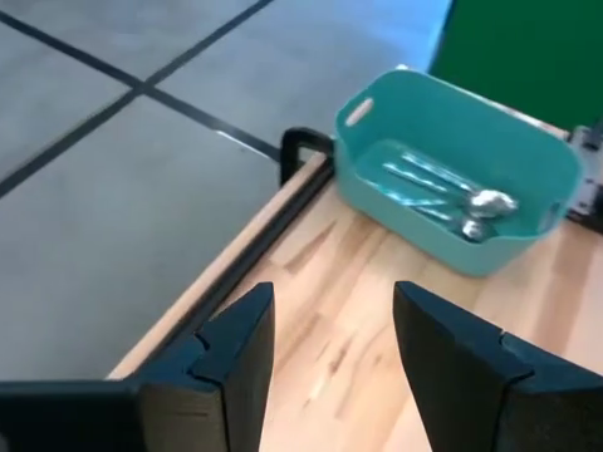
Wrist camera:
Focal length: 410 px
Q: Check whether the spot at (226, 235) lies at a greater depth than the spot at (285, 147).
[A] Yes
[B] No
A: A
Q: What's the depth to the spot at (221, 89)?
[A] 1.03 m
[B] 2.02 m
[C] 0.27 m
[D] 0.52 m
A: B
Q: Estimate the distance that separates the spot at (285, 147) and the spot at (464, 412).
[A] 0.98 m
[B] 0.56 m
[C] 1.69 m
[D] 0.33 m
A: B
Q: How far from the camera would you say the spot at (366, 113) is?
[A] 0.37 m
[B] 0.57 m
A: B
Q: please estimate depth for the spot at (464, 412)
[A] 0.30 m
[B] 0.07 m
[C] 0.15 m
[D] 0.62 m
A: B
Q: The spot at (442, 54) is it farther from camera than the spot at (334, 89)?
[A] Yes
[B] No
A: B
Q: For the log: distance between the spot at (334, 89) and the spot at (221, 89)?
[A] 0.37 m
[B] 0.24 m
[C] 0.56 m
[D] 0.86 m
A: C
